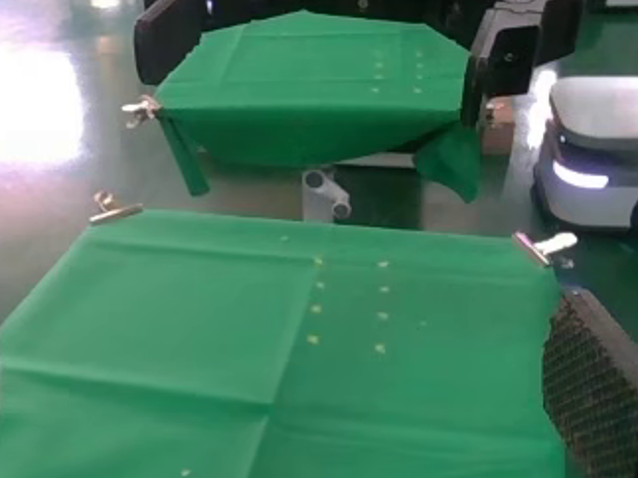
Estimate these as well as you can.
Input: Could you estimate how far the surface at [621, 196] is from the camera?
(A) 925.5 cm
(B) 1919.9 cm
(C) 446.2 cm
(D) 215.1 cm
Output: (D)
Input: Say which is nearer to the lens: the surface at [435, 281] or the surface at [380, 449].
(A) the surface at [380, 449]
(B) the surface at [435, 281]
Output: (A)
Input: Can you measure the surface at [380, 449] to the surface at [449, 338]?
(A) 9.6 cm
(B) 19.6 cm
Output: (B)
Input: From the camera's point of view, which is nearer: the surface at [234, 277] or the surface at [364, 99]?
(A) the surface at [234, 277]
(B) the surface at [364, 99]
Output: (A)
